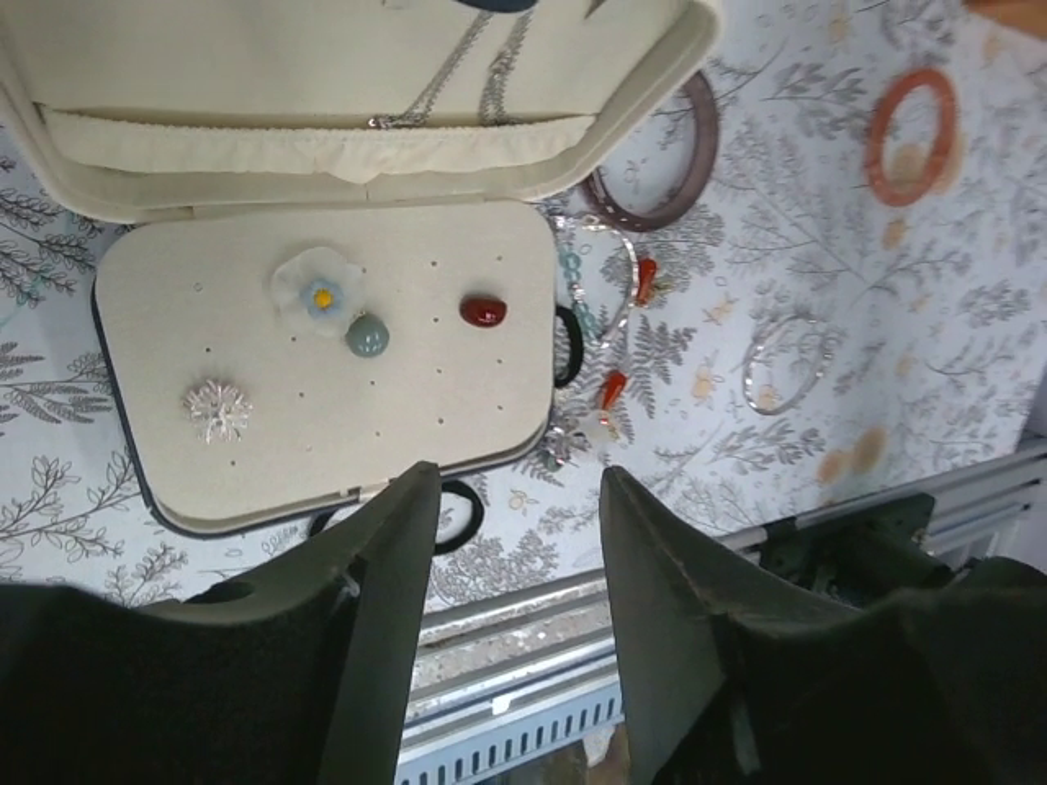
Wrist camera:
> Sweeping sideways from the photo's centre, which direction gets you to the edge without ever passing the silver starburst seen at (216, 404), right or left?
right
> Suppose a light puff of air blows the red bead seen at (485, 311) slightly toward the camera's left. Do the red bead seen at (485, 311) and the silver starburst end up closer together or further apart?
closer together
